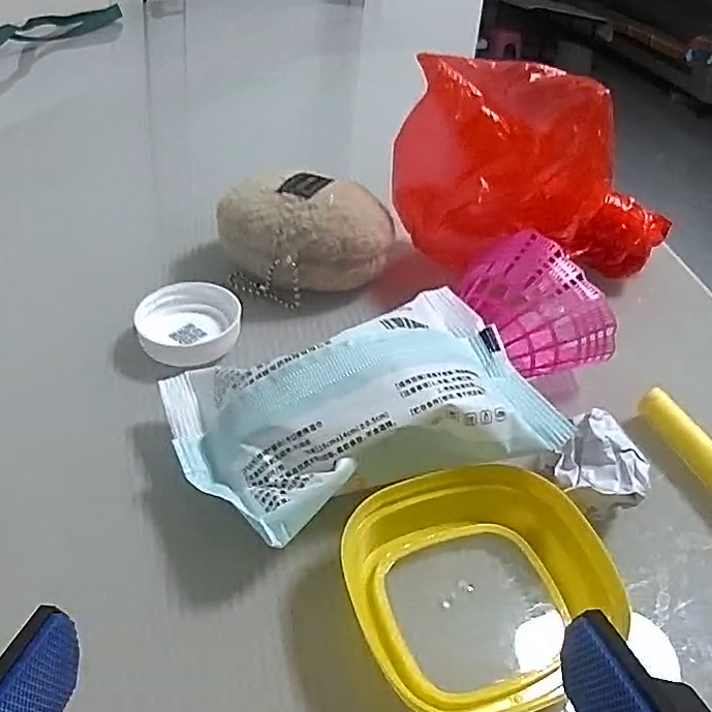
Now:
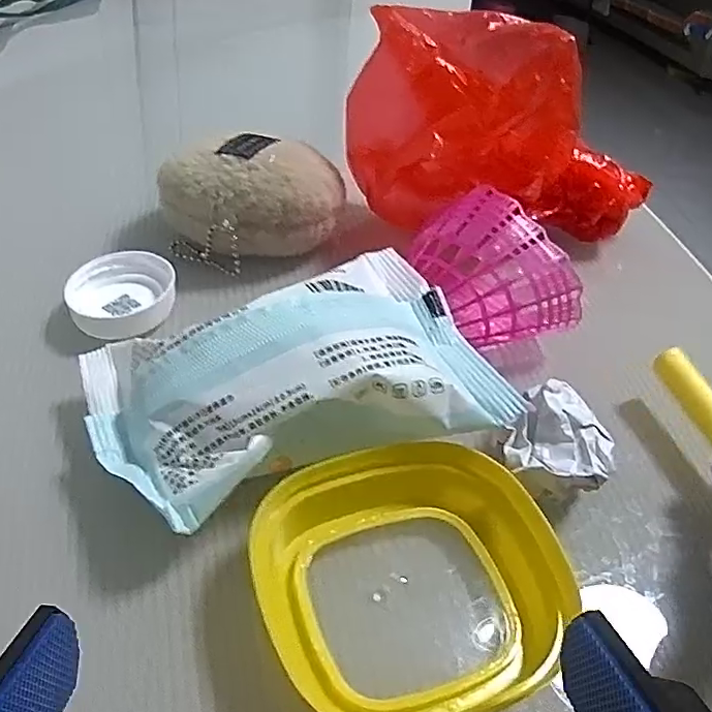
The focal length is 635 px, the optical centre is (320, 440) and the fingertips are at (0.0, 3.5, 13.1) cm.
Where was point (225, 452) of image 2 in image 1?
[314, 473]
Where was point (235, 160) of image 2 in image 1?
[295, 199]
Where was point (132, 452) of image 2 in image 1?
[219, 472]
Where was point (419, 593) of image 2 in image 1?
[483, 599]
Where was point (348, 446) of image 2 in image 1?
[422, 469]
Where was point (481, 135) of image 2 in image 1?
[523, 182]
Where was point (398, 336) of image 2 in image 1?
[465, 369]
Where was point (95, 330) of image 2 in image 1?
[166, 357]
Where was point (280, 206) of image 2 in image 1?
[340, 243]
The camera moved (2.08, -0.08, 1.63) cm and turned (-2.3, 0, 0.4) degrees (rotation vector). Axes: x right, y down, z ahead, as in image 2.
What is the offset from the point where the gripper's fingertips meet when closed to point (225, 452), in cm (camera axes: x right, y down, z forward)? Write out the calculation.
Same point in image 1: (314, 473)
Lens distortion: small
Corrected for the turn = (314, 473) rotated by (2.3, 0, -0.4) degrees = (314, 448)
Disparity in x = 314 - 225 = 89 px
Pixels from centre = 314 - 320 = -6 px
Depth = (focal length * move right - pixels from centre * move ahead) / disparity = (635 * 2.08 - (-6) * 1.63) / 89 = (1320.8 - (-9.78)) / 89 = 1330.58 / 89 = 15.0 cm
Right of the camera = (x - centre x) * depth / focal length = (225 - 320) * 15.0 / 635 = -2.2 cm
Down from the camera = (y - centre y) * depth / focal length = (452 - 440) * 15.0 / 635 = 0.3 cm
Offset = (right, down, depth) - fingertips = (-2.2, 0.3, 15.0) - (0.0, 3.5, 13.1) = (-2.2, -3.2, 1.9) cm
Between the fingers? no
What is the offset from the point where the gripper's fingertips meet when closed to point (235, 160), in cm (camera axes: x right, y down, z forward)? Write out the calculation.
Same point in image 1: (295, 199)
Lens distortion: too large to triangulate
Depth ~ 21.6 cm
Right of the camera ~ -3.2 cm
Down from the camera ~ -10.3 cm
Offset = (right, down, depth) - fingertips = (-3.2, -10.3, 21.6) - (0.0, 3.5, 13.1) = (-3.2, -13.8, 8.5) cm
Between the fingers? no
